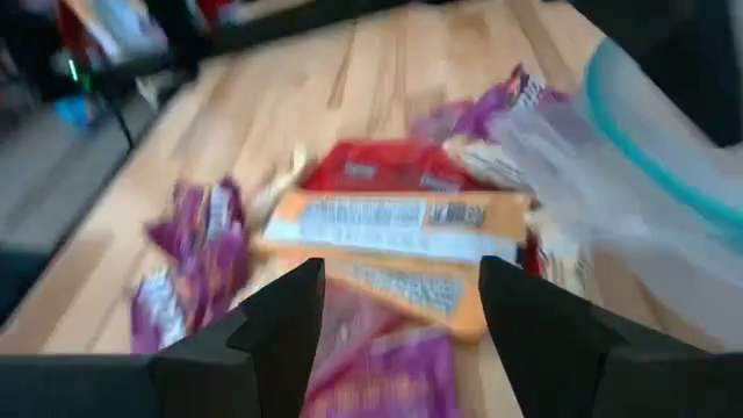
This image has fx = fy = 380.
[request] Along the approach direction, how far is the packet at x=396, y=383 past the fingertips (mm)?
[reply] 23 millimetres
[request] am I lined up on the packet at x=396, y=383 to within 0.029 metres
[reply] no
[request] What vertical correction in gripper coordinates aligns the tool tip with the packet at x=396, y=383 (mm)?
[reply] 65 millimetres down
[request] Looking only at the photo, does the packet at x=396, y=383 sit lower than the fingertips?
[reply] yes
